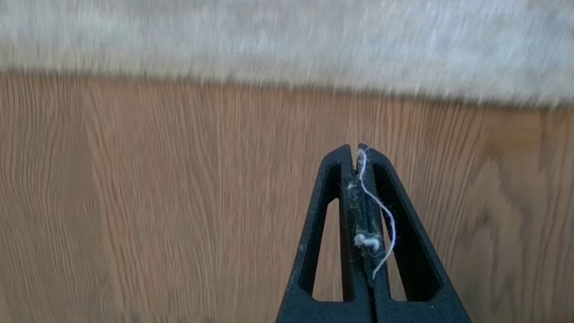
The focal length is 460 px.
Find the depth of pixel <46, 303>. Answer in centimeters.
56.0 cm.
Quick one: pixel <307, 34> or the brown wood-grain plank floor at <112, 227>, which is farther out from the camera? Write 'skip' for anything that's not in the picture.
The brown wood-grain plank floor at <112, 227>.
Estimate the camera's range to pixel <565, 214>. Answer in centimeters.
44.8 cm.
